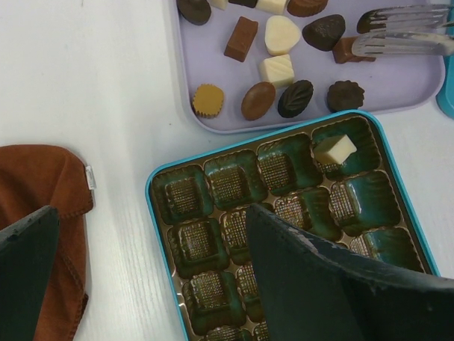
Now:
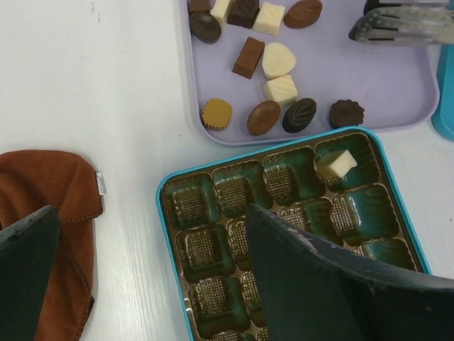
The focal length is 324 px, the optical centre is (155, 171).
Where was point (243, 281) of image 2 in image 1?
[239, 274]
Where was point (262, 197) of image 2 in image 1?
[257, 186]
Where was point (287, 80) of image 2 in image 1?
[285, 60]
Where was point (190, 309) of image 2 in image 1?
[183, 304]
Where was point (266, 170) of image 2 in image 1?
[260, 158]
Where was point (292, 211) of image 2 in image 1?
[289, 200]
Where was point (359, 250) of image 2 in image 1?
[360, 238]
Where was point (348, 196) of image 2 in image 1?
[347, 183]
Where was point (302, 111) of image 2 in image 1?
[298, 94]
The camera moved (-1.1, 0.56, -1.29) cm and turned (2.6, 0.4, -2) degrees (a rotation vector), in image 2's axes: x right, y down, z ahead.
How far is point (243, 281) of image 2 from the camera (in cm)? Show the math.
Match in image 1: (239, 274)
Lens distortion: small
Without the rotation = (239, 274) rotated by (-2.6, -0.4, 2) degrees = (234, 293)
Parallax in y = 293 - 281 = 12 px
Pixels from centre = 293 - 171 = 122 px
Depth = (focal length * move down - pixels from centre * move ahead) / parallax = (324 * 0.56 - 122 * (-1.29)) / 12 = (181.44 - (-157.38)) / 12 = 338.82 / 12 = 28.2 cm
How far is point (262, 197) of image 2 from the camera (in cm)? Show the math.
Match in image 1: (257, 186)
Lens distortion: small
Without the rotation = (257, 186) rotated by (-2.6, -0.4, 2) degrees = (254, 204)
Parallax in x = 254 - 262 = -8 px, too small to triangulate
Depth by eye ~ 28.9 cm
